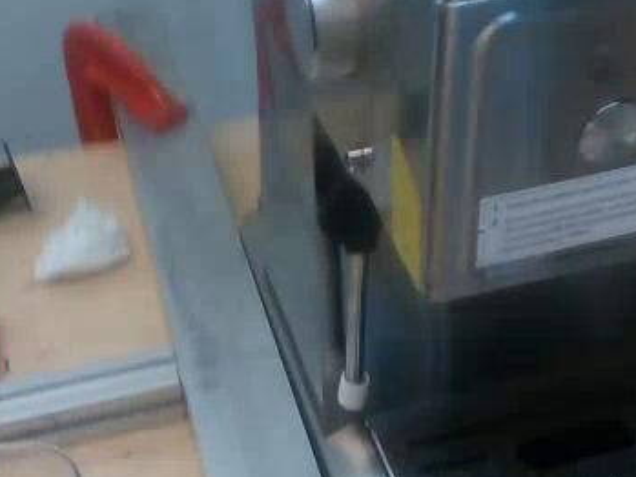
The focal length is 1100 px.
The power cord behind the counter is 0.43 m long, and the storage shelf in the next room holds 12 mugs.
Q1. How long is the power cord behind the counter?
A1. The power cord behind the counter is 0.43 m long.

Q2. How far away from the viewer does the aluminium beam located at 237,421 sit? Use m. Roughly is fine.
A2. 0.52 m

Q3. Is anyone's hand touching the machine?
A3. No, no hand is visible.

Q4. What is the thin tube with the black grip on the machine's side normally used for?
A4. Steaming and frothing milk

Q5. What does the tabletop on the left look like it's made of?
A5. Light-coloured wood

